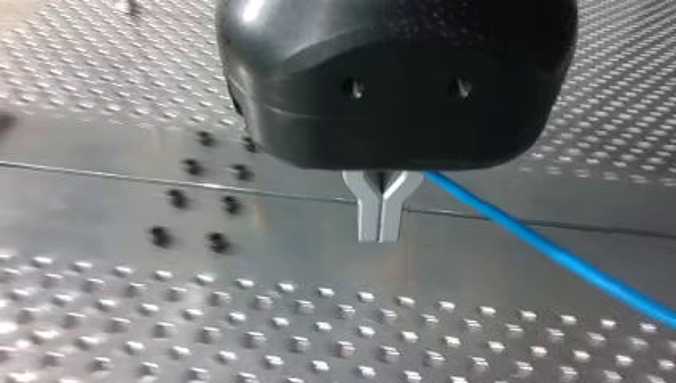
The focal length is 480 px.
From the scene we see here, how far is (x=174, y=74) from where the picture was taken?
15.13 inches

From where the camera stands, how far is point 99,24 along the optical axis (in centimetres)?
43.8

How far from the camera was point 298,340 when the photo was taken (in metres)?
0.219

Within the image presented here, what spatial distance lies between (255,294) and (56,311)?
0.291 feet

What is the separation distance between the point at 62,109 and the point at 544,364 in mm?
338

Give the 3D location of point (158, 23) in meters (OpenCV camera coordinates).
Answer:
(-0.171, -0.170, 0.451)

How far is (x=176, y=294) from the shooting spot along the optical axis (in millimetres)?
232

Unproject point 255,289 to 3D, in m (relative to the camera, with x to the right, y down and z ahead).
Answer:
(-0.043, 0.041, 0.238)

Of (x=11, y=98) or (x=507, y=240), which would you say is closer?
(x=507, y=240)

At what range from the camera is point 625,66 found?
1.544 feet

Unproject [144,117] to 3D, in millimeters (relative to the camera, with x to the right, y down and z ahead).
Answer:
(-138, -62, 337)

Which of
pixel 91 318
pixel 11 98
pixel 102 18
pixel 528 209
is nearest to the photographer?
pixel 91 318

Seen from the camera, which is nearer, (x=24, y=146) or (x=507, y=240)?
(x=507, y=240)

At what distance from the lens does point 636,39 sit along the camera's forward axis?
0.525 metres

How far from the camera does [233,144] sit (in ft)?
1.061

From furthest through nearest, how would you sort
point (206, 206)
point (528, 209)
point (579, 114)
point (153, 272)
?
point (579, 114) → point (528, 209) → point (206, 206) → point (153, 272)

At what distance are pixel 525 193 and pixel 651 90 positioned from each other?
22.6 centimetres

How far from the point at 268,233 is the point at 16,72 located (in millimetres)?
256

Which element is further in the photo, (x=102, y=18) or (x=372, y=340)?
(x=102, y=18)

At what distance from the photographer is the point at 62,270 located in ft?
0.777

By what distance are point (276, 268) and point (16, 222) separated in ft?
0.461

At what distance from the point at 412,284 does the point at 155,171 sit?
0.169 metres

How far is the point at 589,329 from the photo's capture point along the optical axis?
0.238 metres
